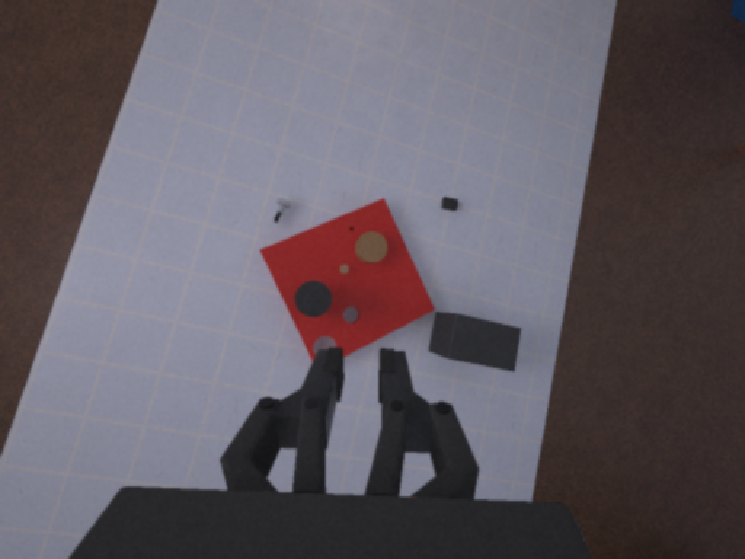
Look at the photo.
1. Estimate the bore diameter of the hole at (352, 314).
1.9 centimetres
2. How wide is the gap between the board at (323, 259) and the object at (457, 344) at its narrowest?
0.6 centimetres
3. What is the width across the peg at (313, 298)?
3.4 centimetres
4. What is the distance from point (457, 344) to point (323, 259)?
16.6 centimetres
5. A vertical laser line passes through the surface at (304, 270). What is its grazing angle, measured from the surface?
90 degrees
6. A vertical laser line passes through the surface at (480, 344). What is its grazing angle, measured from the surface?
90 degrees
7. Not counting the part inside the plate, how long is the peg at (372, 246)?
1.3 centimetres
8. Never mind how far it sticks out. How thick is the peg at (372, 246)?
3.3 centimetres
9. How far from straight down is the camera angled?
13 degrees
